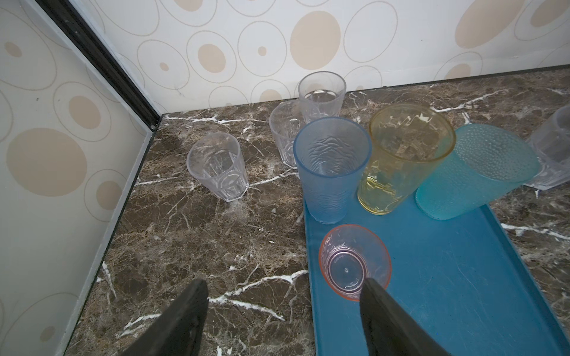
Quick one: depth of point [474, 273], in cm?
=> 26.0 centimeters.
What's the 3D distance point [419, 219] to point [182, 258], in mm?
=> 376 millimeters.
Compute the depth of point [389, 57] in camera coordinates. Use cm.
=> 44.7 centimeters.
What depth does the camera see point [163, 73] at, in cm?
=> 45.9 centimeters.
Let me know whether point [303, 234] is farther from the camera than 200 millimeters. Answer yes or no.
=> Yes.
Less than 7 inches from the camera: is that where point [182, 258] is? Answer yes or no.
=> No.
